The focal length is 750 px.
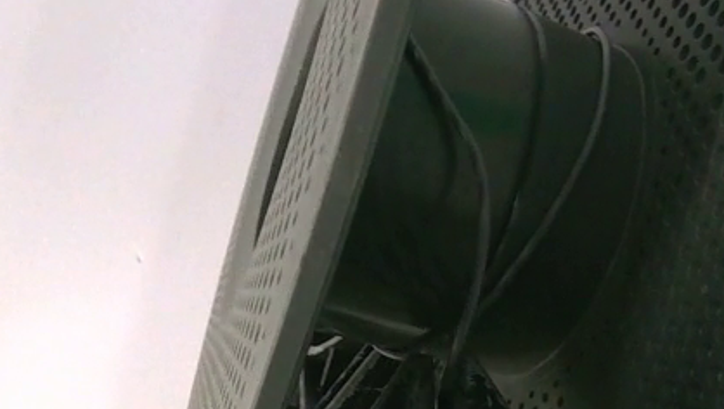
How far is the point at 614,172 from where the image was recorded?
0.541ft

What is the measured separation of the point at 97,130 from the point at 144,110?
41mm

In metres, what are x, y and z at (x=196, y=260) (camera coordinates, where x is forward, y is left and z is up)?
(0.631, 0.134, -0.048)

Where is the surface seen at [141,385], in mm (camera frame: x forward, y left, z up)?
(613, 177, -148)

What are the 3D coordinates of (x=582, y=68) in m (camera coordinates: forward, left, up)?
(0.175, -0.052, 0.032)

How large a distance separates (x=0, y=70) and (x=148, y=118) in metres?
0.118

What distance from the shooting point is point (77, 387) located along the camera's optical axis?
23.98 inches

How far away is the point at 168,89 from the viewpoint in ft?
2.135

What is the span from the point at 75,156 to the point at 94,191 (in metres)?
0.032

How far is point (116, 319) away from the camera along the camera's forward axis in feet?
2.033

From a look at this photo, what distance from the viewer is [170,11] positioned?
2.167ft

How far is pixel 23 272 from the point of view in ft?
2.034

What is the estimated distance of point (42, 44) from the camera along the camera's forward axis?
649 millimetres

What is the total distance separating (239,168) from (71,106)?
14.1 cm

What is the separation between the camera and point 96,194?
0.633 meters

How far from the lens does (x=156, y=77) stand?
65.1 centimetres
